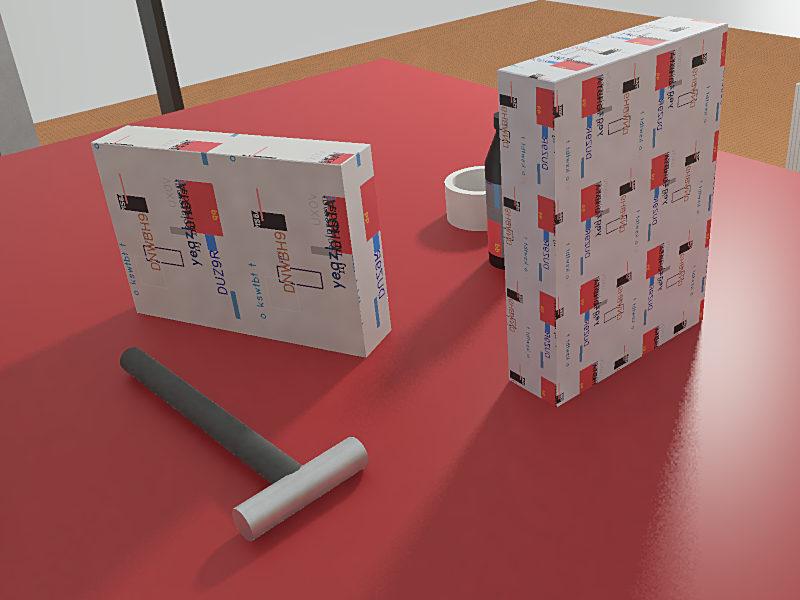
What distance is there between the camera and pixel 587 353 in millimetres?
746

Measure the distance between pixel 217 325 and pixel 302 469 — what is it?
0.965ft

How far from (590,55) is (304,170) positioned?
26.0 cm

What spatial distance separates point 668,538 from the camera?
60.5cm

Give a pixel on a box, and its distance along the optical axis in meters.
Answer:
[607,199], 0.692 meters

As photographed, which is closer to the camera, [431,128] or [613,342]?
[613,342]

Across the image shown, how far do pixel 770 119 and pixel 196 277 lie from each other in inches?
143.43

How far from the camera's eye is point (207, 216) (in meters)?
0.847

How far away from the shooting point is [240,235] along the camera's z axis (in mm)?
839

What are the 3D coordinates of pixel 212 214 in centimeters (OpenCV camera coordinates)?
(-18.0, -8.2, 84.2)

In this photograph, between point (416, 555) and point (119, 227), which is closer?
point (416, 555)

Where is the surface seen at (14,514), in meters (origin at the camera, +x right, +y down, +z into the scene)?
(-0.303, 0.168, 0.690)

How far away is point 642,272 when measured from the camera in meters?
0.756

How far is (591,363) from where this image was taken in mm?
755

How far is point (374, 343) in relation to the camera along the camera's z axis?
85.3cm

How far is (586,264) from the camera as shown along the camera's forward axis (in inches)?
27.70

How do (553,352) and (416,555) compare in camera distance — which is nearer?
(416,555)

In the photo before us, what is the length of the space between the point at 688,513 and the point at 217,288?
49.8 centimetres
